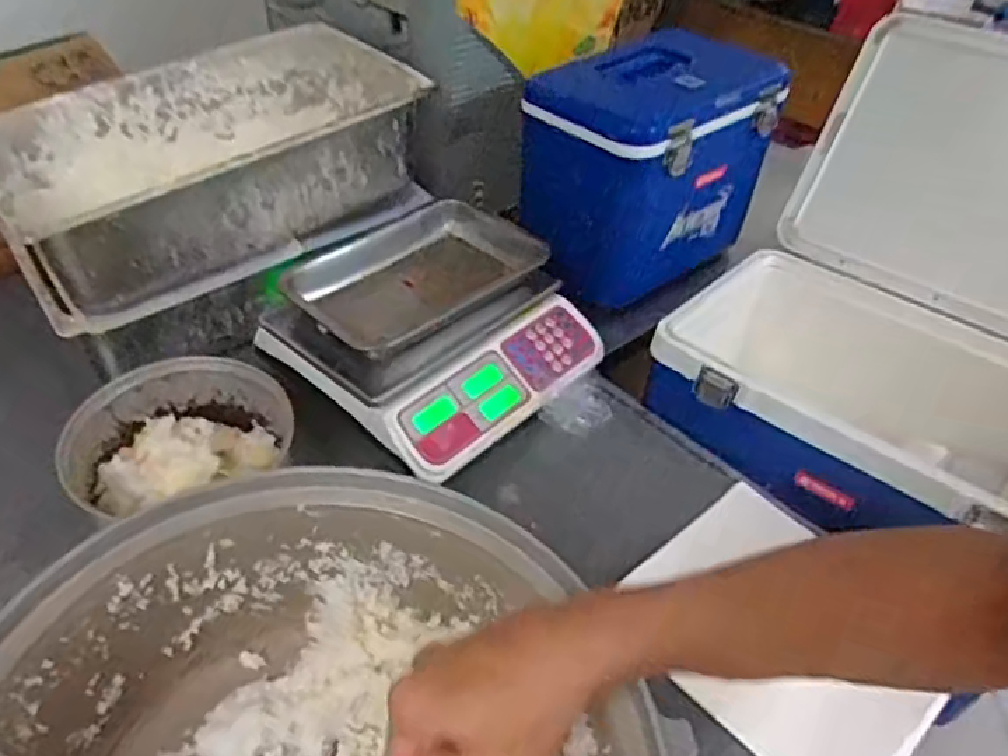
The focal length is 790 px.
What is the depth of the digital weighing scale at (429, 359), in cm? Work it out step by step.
Opposite edges: (333, 401), (542, 241)
Physical size ≈ 33.5 cm
Size in pixels = √((542 − 333)² + (401 − 241)²) = 263 px
Depth = focal length × physical size ÷ size in pixels = 790 × 33.5 ÷ 263 = 100.6 cm
